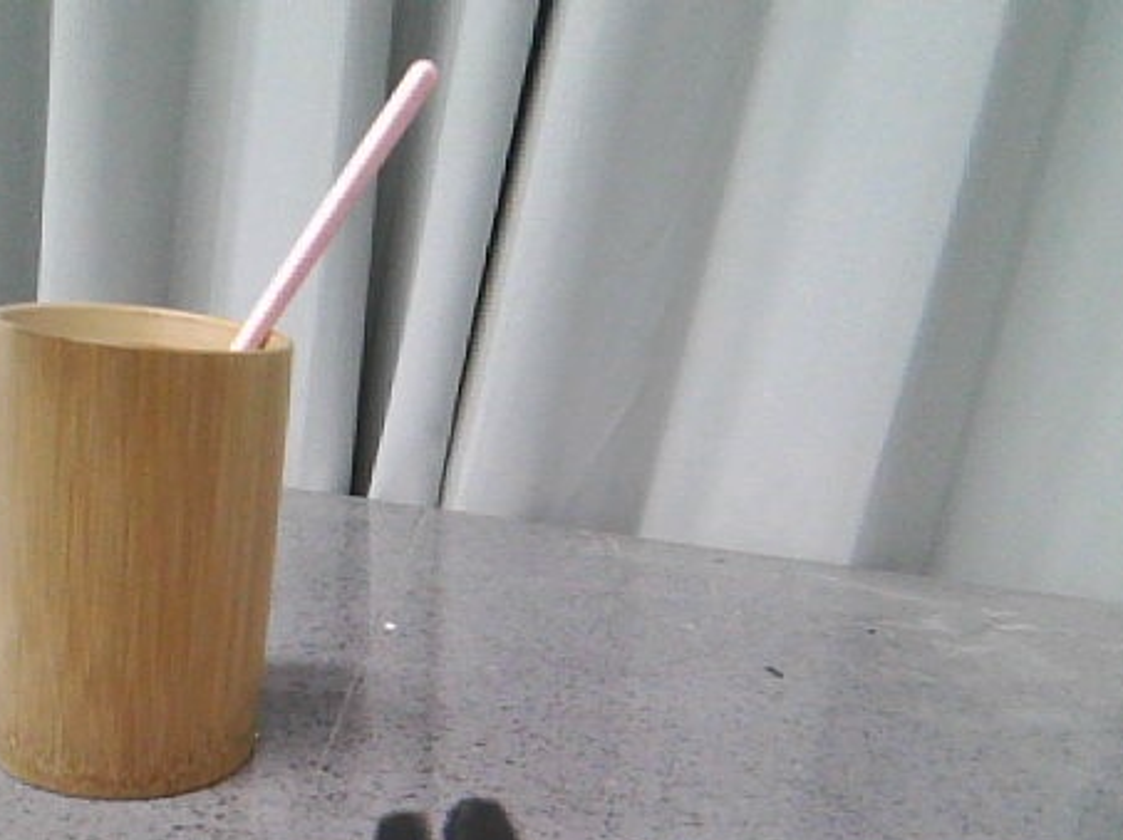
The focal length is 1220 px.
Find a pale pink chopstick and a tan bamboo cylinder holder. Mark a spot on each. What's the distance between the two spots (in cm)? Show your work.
Pale pink chopstick: at (422, 75), depth: about 36.5 cm
Tan bamboo cylinder holder: at (135, 434), depth: about 31.1 cm
Gap in the image plane: about 13.4 cm
Depth gap = 36.5 - 31.1 = 5.4 cm
Straight-line distance = sqrt(gap in the image plane^2 + depth gap^2) = sqrt(13.4^2 + 5.4^2) = 14.4 cm
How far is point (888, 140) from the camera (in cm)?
62.7
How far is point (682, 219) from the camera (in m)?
0.676
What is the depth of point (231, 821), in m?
0.341
